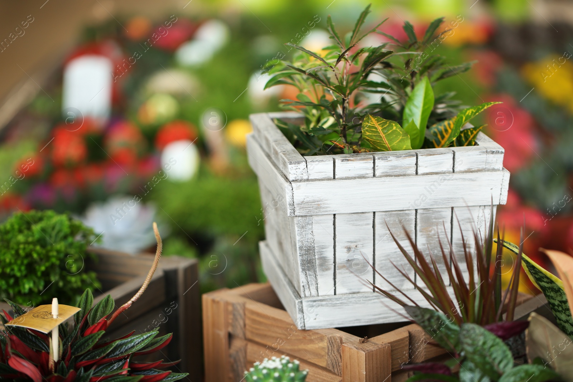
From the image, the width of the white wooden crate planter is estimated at 7.6 inches.
